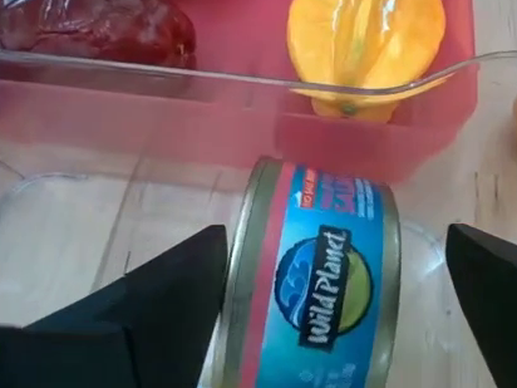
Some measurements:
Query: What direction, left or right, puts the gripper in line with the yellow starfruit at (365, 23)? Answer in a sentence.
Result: For alignment with the yellow starfruit at (365, 23), the direction of travel is right.
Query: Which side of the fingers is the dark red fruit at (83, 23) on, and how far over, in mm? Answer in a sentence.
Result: The lateral move that lines the hand up with the dark red fruit at (83, 23) is 99 mm to the left.
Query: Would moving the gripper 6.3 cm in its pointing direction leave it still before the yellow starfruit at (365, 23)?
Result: yes
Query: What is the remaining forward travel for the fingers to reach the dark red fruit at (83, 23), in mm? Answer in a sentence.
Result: Counting only the direction the gripper points, the dark red fruit at (83, 23) is ahead of the jaw tips by 76 mm.
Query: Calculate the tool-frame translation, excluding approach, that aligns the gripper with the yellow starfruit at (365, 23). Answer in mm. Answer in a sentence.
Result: The sideways and vertical offset from the gripper's axis to the yellow starfruit at (365, 23) is 14 mm to the right and 56 mm up.
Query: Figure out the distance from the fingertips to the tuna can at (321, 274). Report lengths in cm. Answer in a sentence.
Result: The gap from the gripper tips to the tuna can at (321, 274) is around 1.7 cm.
